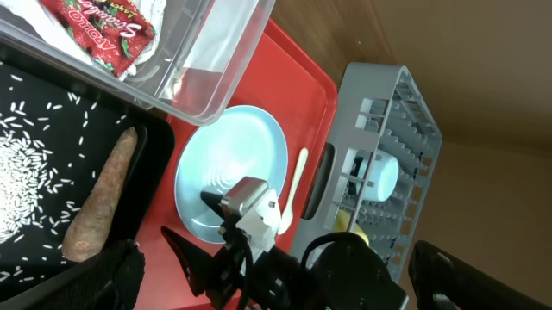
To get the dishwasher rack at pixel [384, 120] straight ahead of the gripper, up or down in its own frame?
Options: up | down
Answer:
down
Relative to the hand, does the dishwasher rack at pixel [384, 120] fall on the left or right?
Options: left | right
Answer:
right
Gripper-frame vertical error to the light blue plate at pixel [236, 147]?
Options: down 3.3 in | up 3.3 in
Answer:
down 3.3 in
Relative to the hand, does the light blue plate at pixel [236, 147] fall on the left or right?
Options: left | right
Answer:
left
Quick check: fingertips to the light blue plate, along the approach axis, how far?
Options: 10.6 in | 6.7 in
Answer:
10.6 in
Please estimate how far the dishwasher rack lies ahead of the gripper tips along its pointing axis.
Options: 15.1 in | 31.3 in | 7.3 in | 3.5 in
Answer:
15.1 in
